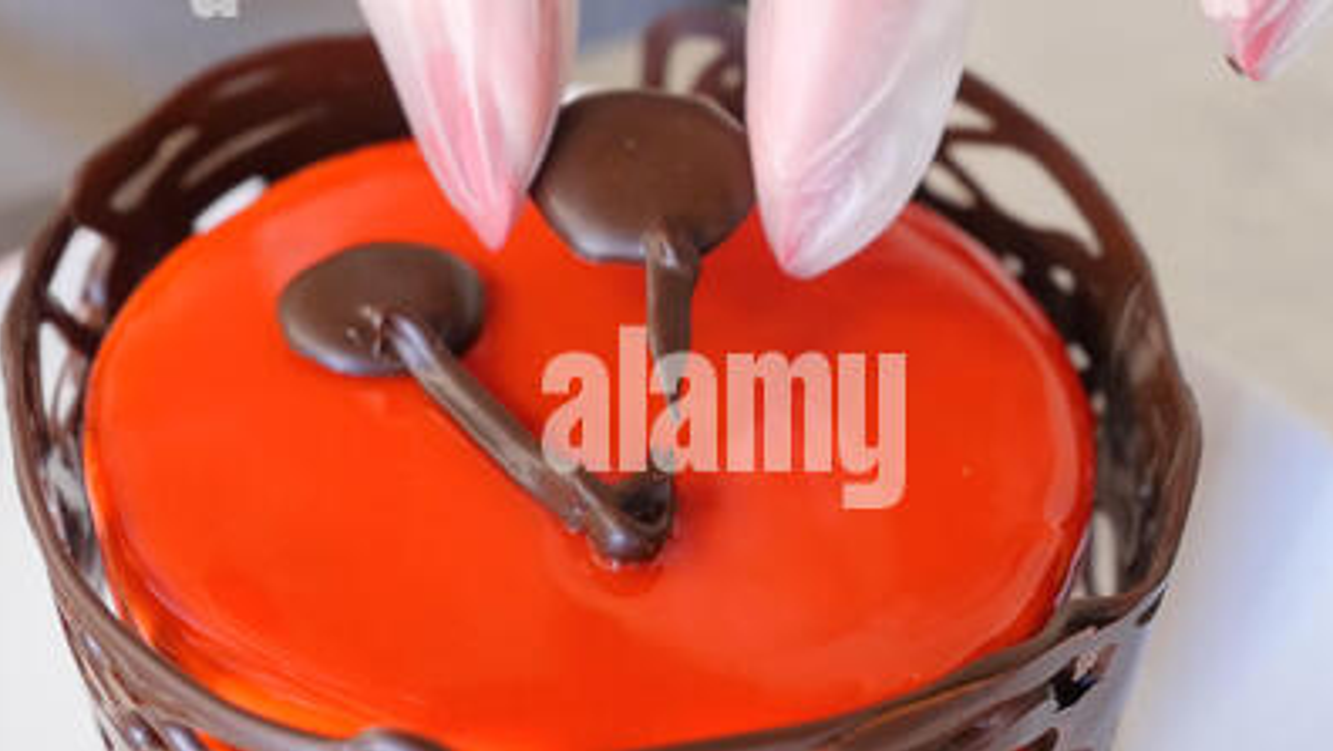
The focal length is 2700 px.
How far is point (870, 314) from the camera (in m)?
0.282
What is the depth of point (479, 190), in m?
0.265
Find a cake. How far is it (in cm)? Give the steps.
Location: (499, 604)
Edges: (15, 432), (1166, 564)
Apparent size = √((1166 - 15)² + (564 - 432)²) = 1159 px
Physical size ≈ 11.3 cm
Depth = focal length · physical size / apparent size = 2700 · 11.3 / 1159 = 26.3 cm
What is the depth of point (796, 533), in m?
0.264
